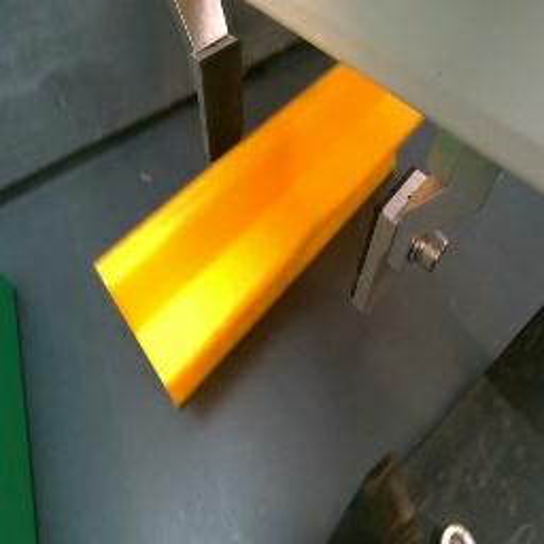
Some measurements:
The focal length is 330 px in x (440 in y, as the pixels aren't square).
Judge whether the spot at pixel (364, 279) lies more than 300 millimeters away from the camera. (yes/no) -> No.
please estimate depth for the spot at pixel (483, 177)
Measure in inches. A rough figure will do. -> Its depth is about 3 inches.
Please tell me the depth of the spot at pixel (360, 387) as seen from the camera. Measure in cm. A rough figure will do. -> Roughly 13 centimeters.
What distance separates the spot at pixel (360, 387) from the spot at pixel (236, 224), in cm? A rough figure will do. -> Looks like 7 centimeters.
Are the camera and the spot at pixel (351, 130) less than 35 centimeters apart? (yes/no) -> Yes.
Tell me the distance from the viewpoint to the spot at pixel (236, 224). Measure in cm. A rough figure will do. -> The depth is 13 centimeters.
